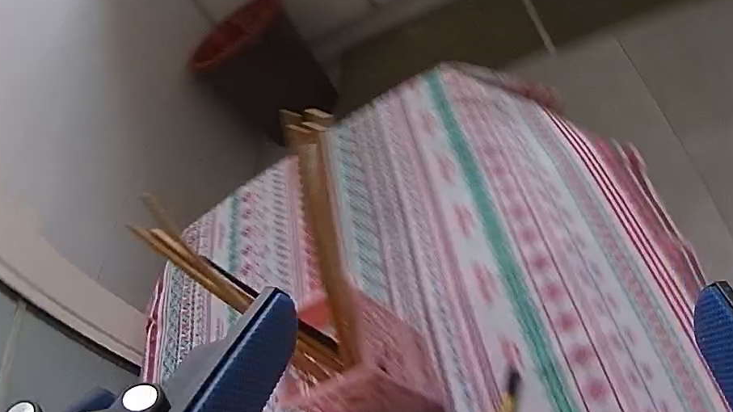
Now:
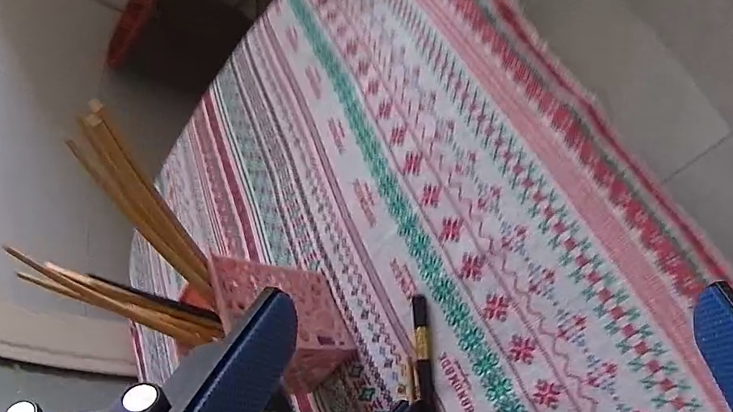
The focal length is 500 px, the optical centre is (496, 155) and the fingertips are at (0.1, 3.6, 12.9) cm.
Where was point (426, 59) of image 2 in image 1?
[564, 180]
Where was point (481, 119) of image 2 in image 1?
[610, 242]
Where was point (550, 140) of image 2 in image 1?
[664, 270]
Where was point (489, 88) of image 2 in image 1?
[619, 218]
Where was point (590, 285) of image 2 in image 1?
[683, 389]
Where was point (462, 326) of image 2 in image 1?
[560, 403]
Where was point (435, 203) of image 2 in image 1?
[555, 298]
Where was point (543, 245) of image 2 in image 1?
[649, 351]
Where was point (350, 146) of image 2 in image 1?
[475, 232]
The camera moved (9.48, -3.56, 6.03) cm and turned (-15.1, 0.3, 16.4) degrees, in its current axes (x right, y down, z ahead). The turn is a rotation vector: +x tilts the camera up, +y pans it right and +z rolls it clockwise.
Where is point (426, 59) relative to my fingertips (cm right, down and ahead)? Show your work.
Same point in image 1: (564, 180)
Lens distortion: small
With the camera's turn undone = (564, 180) rotated by (15.1, -0.3, -16.4) degrees = (548, 28)
Disparity in x = 548 - 426 = 122 px
Pixels from centre = 548 - 496 = 52 px
Depth = (focal length * move right - pixels from centre * move ahead) / disparity = (500 * 9.48 - 52 * 6.03) / 122 = (4740 - 313.56) / 122 = 4426.44 / 122 = 36.3 cm
Right of the camera: about -5.2 cm
Down from the camera: about -7.1 cm
From the fingertips = (right, down, depth) - fingertips = (-5.2, -7.1, 36.3) - (0.1, 3.6, 12.9) = (-5.3, -10.7, 23.4) cm
Between the fingers? no
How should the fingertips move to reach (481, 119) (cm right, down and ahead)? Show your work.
Same point in image 1: (610, 242)
Lens distortion: small
With the camera's turn undone = (610, 242) rotated by (15.1, -0.3, -16.4) degrees = (608, 76)
Disparity in x = 608 - 481 = 127 px
Pixels from centre = 608 - 496 = 112 px
Depth = (focal length * move right - pixels from centre * move ahead) / disparity = (500 * 9.48 - 112 * 6.03) / 127 = (4740 - 675.36) / 127 = 4064.64 / 127 = 32.0 cm
Right of the camera = (x - centre x) * depth / focal length = (481 - 496) * 32.0 / 500 = -1.0 cm
Down from the camera = (y - centre y) * depth / focal length = (119 - 155) * 32.0 / 500 = -2.3 cm
From the fingertips = (right, down, depth) - fingertips = (-1.0, -2.3, 32.0) - (0.1, 3.6, 12.9) = (-1.1, -5.9, 19.1) cm
Between the fingers? no
